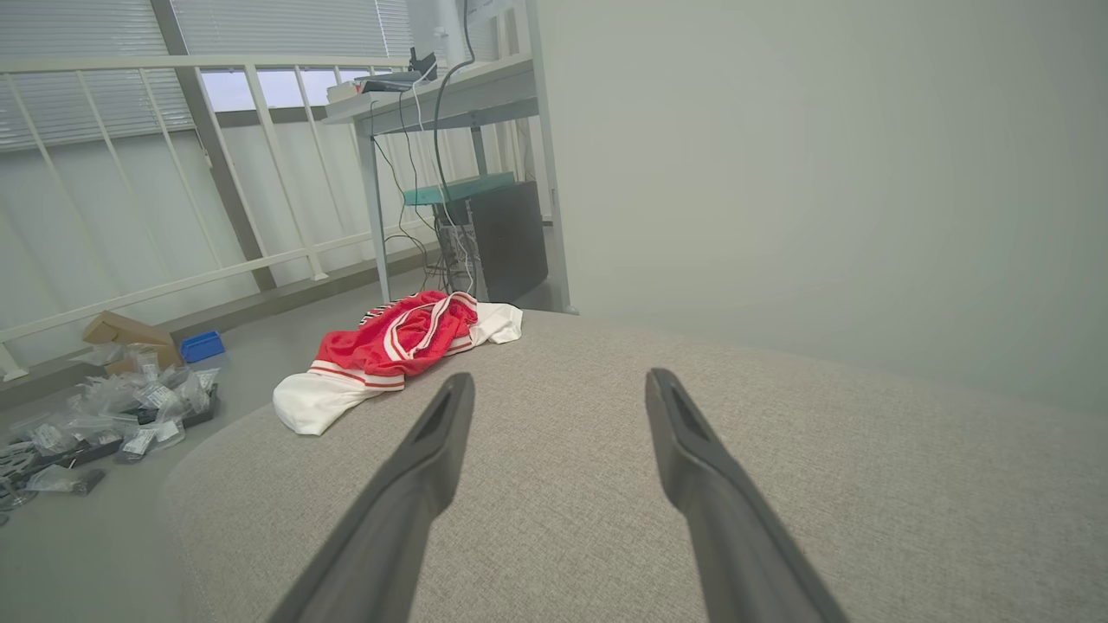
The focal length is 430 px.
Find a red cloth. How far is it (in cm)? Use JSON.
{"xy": [413, 331], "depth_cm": 50.4}
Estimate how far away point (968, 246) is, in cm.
50.4
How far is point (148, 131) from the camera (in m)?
1.68
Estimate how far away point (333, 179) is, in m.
2.29
